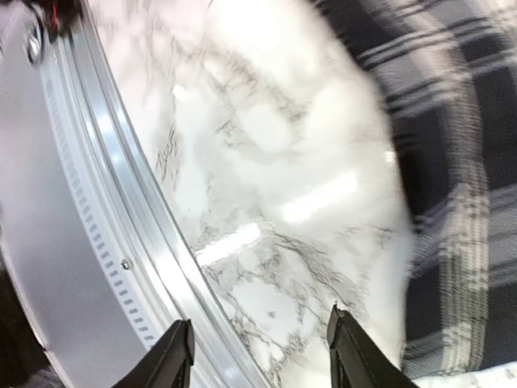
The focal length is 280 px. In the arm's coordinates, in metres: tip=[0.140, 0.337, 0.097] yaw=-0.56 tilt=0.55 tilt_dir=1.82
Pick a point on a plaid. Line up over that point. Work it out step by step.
Plaid: at (460, 56)
Spot straight below the gripper: (307, 263)
Offset right in the image ≈ 0.092 m
Offset up in the image ≈ 0.122 m
Image right, in the arm's axes = (cos(yaw), sin(yaw)) = (cos(-0.56), sin(-0.56)) = (0.847, -0.531)
Image up, in the arm's axes = (-sin(yaw), cos(yaw)) = (0.531, 0.847)
Move = offset right × image right + offset up × image up = 0.092 × (0.847, -0.531) + 0.122 × (0.531, 0.847) = (0.143, 0.054) m
Goal = tip + move = (0.140, 0.337) + (0.143, 0.054) = (0.283, 0.391) m
Length of the move = √(0.143² + 0.054²) = 0.153 m
Already lined up (within 0.02 m)? 0.153 ≥ 0.02, so no
